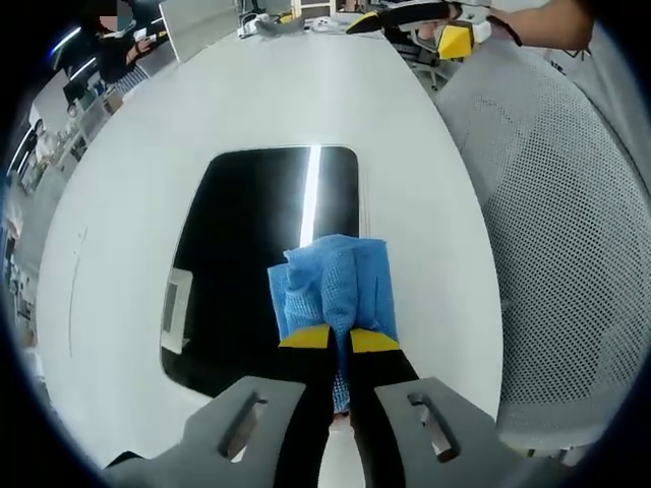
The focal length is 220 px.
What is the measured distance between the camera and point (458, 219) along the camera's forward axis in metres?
0.16

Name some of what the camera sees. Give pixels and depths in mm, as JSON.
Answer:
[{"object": "blue cloth", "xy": [335, 289], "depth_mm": 116}]

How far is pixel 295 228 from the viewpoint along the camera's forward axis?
163mm

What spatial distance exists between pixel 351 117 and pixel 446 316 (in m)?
0.23

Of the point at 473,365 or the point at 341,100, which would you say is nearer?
the point at 473,365

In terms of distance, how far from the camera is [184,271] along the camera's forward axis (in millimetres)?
150

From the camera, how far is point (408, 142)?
0.672 feet

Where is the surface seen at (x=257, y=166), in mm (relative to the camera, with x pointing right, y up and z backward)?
(-74, 72, -193)

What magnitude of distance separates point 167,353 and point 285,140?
23.8cm

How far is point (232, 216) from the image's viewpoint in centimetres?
17.0

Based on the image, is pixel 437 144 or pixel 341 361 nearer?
pixel 341 361

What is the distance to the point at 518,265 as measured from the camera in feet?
0.47

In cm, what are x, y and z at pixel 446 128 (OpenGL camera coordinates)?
(14.0, 13.9, -21.6)

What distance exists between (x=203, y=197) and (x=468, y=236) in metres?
0.25

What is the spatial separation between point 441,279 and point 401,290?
34mm

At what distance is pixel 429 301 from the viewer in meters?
0.14

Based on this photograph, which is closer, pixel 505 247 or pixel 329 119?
pixel 505 247

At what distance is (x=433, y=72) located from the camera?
5.243ft
